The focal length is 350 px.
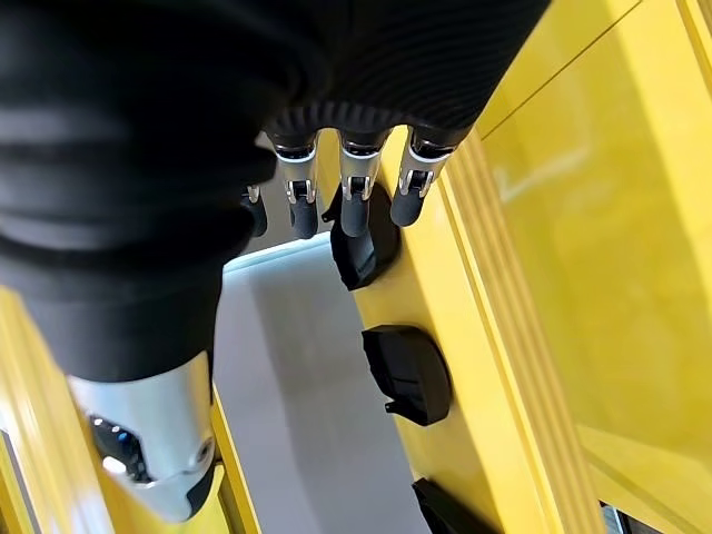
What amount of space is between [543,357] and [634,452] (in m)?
0.508

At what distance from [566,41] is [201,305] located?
682 mm

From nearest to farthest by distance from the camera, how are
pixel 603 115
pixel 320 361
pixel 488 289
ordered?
pixel 488 289, pixel 603 115, pixel 320 361

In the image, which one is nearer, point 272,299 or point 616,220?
point 616,220

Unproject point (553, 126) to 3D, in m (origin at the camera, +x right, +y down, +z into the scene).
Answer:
(0.355, -0.261, 0.577)

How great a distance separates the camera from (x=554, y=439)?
0.314 meters

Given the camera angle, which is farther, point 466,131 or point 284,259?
point 284,259

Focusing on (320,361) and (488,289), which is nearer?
(488,289)

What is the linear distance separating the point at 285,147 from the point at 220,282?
0.265 feet

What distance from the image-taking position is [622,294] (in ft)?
1.803

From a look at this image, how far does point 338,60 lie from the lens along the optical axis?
65 mm

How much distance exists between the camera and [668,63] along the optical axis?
0.404 metres

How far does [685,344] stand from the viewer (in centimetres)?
48.1

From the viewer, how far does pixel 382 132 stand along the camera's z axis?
0.123 m

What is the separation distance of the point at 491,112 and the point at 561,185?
21.7 centimetres

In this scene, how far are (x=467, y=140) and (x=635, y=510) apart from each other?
30.93 inches

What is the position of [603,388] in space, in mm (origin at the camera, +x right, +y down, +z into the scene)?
(486, 191, 640)

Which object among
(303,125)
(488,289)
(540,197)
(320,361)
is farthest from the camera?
(320,361)

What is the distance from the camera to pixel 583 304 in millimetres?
626

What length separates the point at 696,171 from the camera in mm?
410

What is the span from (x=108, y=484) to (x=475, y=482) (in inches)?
16.27

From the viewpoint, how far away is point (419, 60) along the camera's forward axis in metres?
0.071

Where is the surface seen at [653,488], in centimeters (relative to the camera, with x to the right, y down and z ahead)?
(54.8, 35.5, 59.7)
